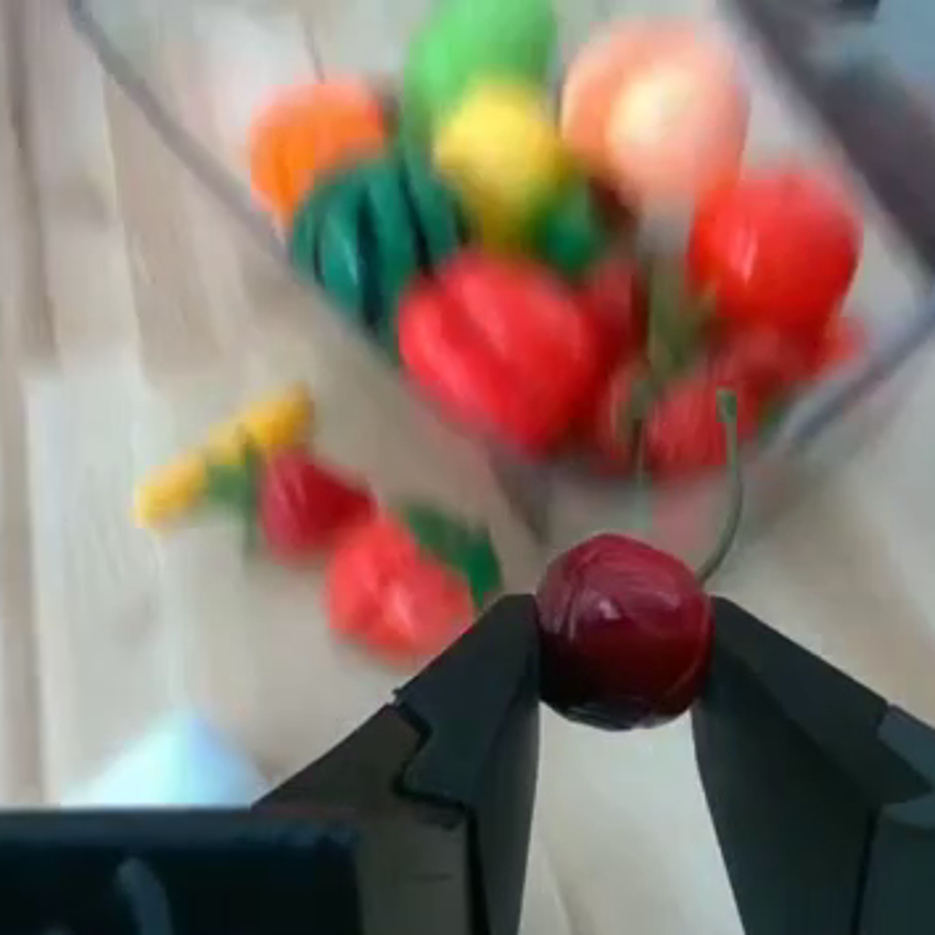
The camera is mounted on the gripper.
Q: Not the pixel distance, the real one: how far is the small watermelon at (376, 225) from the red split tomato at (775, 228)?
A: 11.9 centimeters.
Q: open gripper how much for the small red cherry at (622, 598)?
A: 1.9 centimeters.
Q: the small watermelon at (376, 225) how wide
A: 4.8 centimeters.
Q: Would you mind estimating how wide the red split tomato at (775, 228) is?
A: 5.1 centimeters.
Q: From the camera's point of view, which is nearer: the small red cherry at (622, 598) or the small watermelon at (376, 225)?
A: The small red cherry.
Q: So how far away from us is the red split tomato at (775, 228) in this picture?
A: 25.7 centimeters.
